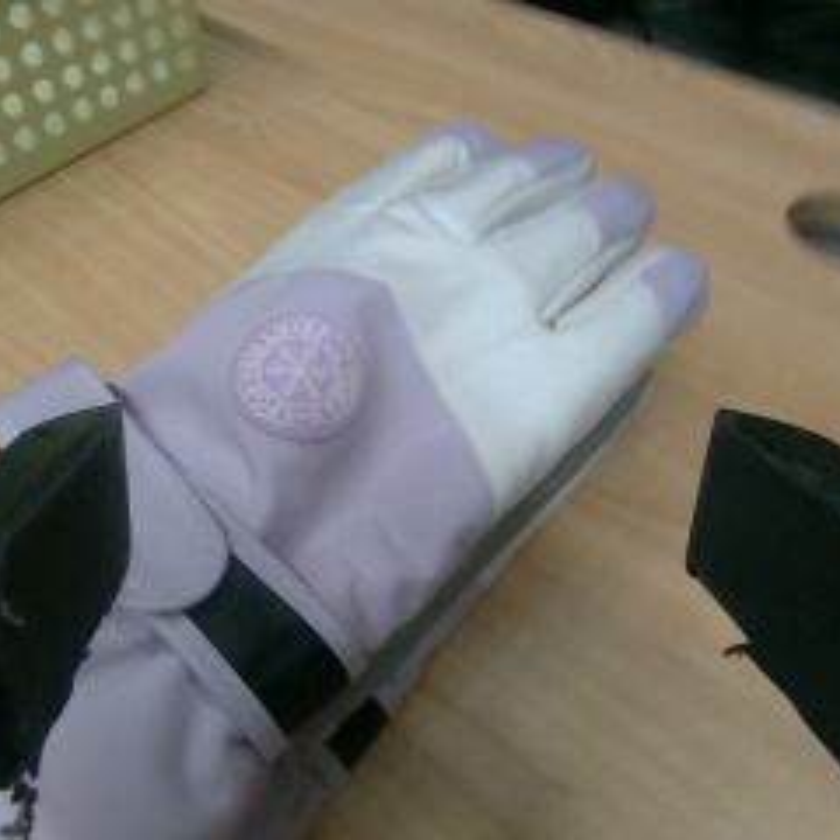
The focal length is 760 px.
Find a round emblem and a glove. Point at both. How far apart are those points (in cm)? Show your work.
Round emblem: pixel (295, 376), depth ≈ 16.5 cm
Glove: pixel (379, 411), depth ≈ 16.9 cm
Gap in the image plane ≈ 2.0 cm
Depth gap = 16.9 - 16.5 = 0.4 cm
Straight-line distance = √(gap in the image plane² + depth gap²) = √(2.0² + 0.4²) = 2.0 cm
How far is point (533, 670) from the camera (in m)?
0.201
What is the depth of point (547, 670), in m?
0.201
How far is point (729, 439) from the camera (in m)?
0.087
